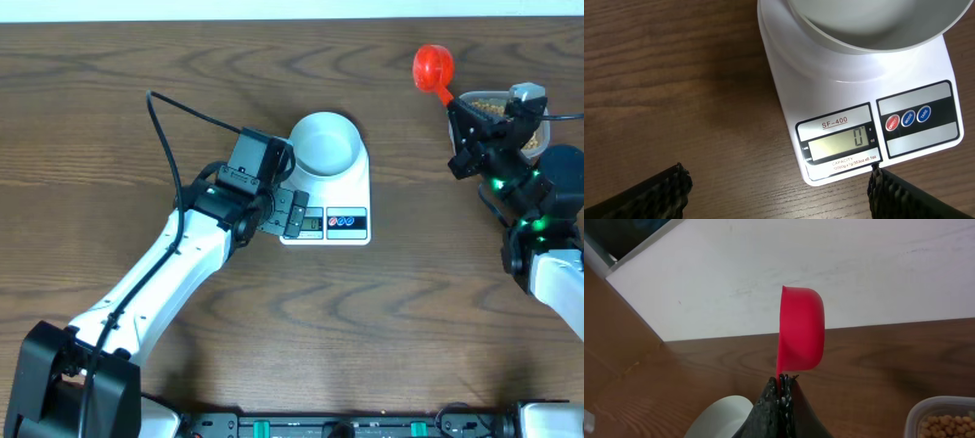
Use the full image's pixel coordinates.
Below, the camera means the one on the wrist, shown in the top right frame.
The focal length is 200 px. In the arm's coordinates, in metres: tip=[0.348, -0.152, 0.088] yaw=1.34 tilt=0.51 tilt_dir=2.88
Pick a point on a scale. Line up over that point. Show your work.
Scale: at (786, 91)
Where the gripper would land: (778, 149)
Gap right in the image ≈ 0.006 m
Gap up in the image ≈ 0.053 m
Image right, in the arm's axes = (cos(yaw), sin(yaw)) = (cos(1.34), sin(1.34)) = (0.229, 0.973)
Image up, in the arm's axes = (-sin(yaw), cos(yaw)) = (-0.973, 0.229)
Move = gap right * image right + gap up * image up = 0.006 * (0.229, 0.973) + 0.053 * (-0.973, 0.229) = (-0.050, 0.018) m
New position = tip + move = (0.348, -0.152) + (-0.050, 0.018) = (0.298, -0.134) m
Length of the move = sqrt((-0.050)^2 + 0.018^2) = 0.053 m
Lined up before the move (within 0.02 m)? 0.053 >= 0.02, so no
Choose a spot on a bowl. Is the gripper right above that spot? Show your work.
Bowl: at (871, 27)
Where the gripper would land: (778, 149)
Gap right in the image ≈ 0.073 m
Gap up in the image ≈ 0.103 m
Image right, in the arm's axes = (cos(yaw), sin(yaw)) = (cos(1.34), sin(1.34)) = (0.229, 0.973)
Image up, in the arm's axes = (-sin(yaw), cos(yaw)) = (-0.973, 0.229)
Move = gap right * image right + gap up * image up = 0.073 * (0.229, 0.973) + 0.103 * (-0.973, 0.229) = (-0.084, 0.095) m
New position = tip + move = (0.348, -0.152) + (-0.084, 0.095) = (0.264, -0.057) m
Length of the move = sqrt((-0.084)^2 + 0.095^2) = 0.127 m
Lined up (within 0.02 m)? 0.127 >= 0.02, so no
